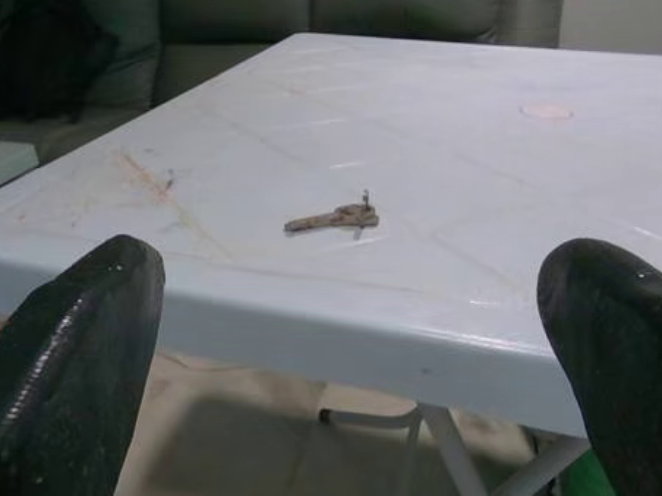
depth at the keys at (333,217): 36.5 cm
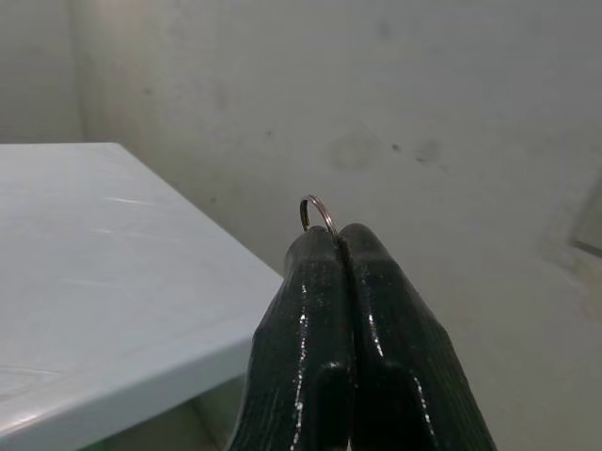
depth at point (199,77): 79.9 cm
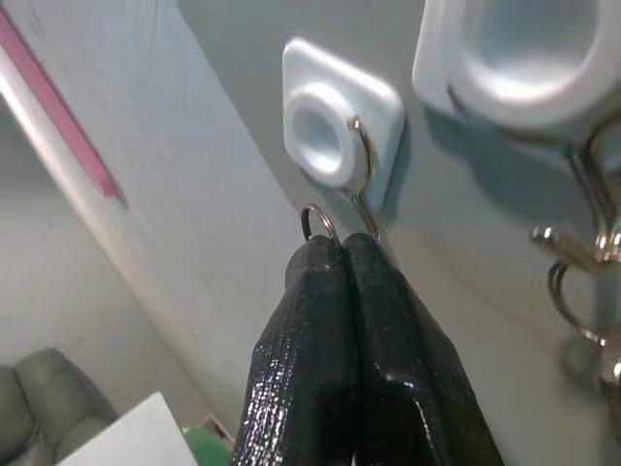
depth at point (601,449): 9.2 cm
